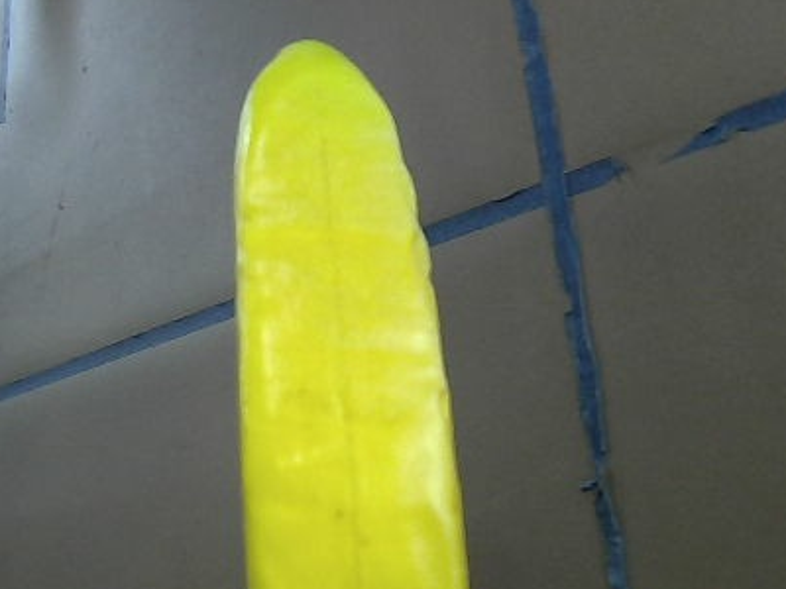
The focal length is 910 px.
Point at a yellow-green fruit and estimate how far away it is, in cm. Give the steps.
Location: (356, 562)
Edge pixels: (242, 432), (448, 420)
Span in the image = √((448 - 242)² + (432 - 420)²) = 206 px
Real span ≈ 2.9 cm
Depth = focal length × real span / span in the image = 910 × 2.9 / 206 = 12.8 cm
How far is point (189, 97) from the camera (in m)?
0.513
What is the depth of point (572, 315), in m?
0.330
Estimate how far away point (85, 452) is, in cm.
51.1
